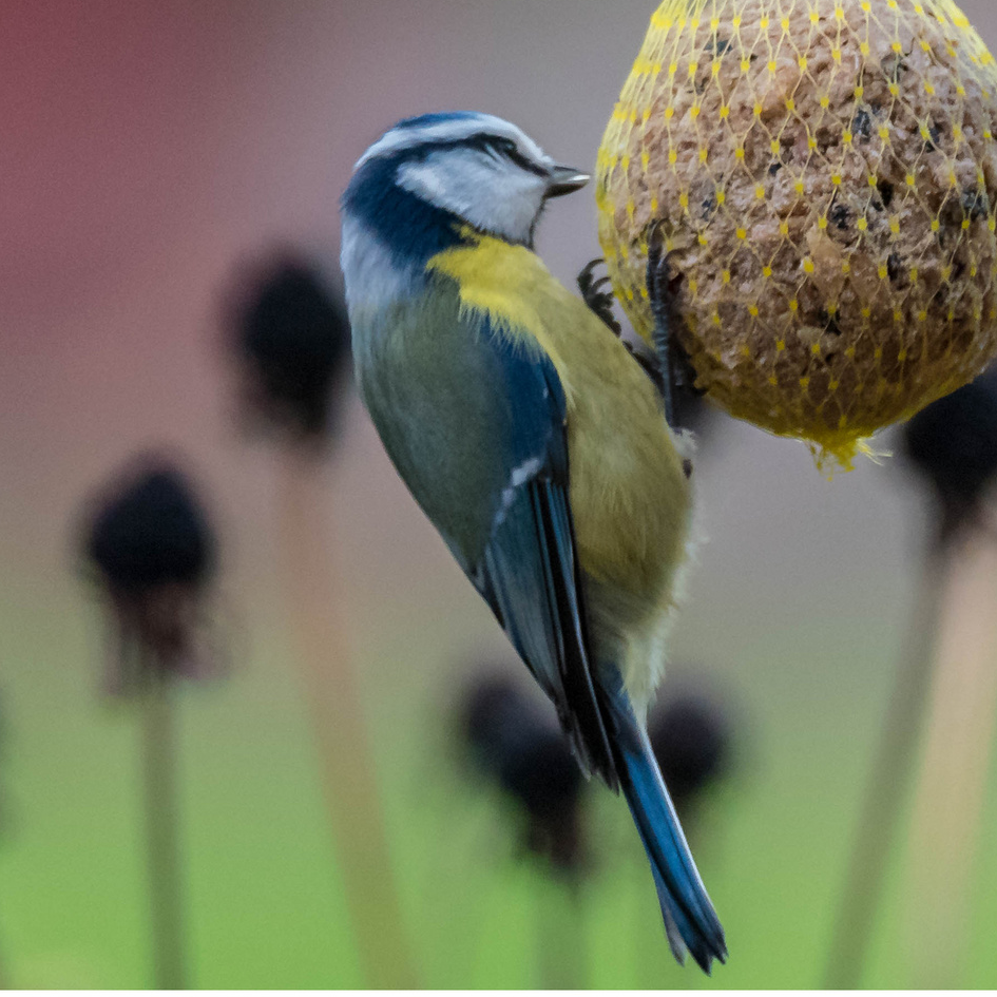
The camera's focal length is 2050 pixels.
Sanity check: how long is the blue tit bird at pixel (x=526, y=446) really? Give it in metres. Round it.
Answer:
0.11 m.
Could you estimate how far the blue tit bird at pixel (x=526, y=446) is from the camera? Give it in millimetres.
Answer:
257 mm.
